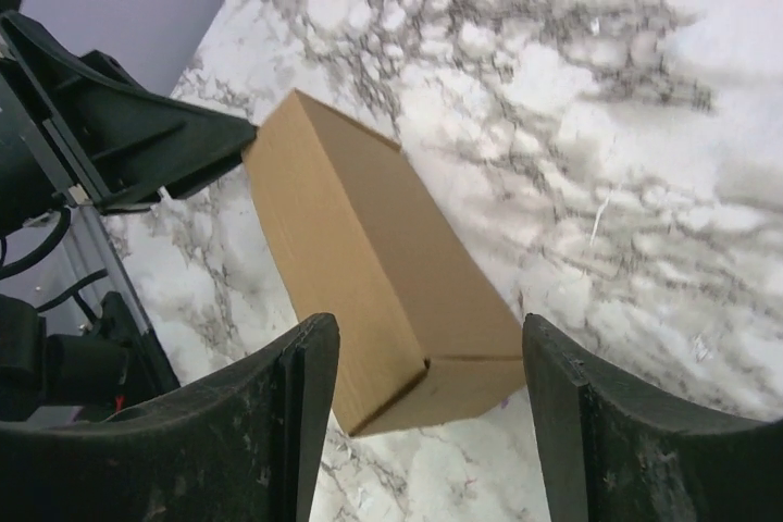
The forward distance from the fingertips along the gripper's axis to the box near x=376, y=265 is 43 millimeters.
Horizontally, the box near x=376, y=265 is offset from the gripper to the left.
